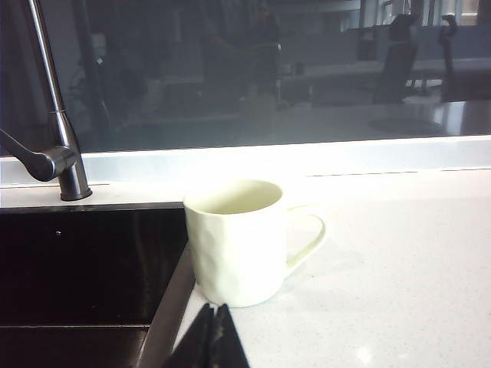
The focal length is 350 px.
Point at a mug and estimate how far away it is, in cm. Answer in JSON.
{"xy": [235, 218], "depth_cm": 26.8}
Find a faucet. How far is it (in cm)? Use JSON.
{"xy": [60, 161], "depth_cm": 52.2}
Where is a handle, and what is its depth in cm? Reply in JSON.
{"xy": [299, 258], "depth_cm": 31.7}
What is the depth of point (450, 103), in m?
0.591
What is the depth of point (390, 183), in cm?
55.8
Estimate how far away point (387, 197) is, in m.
0.506
